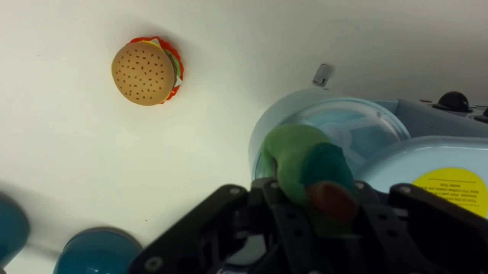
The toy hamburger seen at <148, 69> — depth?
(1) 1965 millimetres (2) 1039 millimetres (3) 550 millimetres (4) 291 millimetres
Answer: (4) 291 millimetres
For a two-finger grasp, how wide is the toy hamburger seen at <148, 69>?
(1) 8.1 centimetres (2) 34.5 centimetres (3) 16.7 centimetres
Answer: (1) 8.1 centimetres
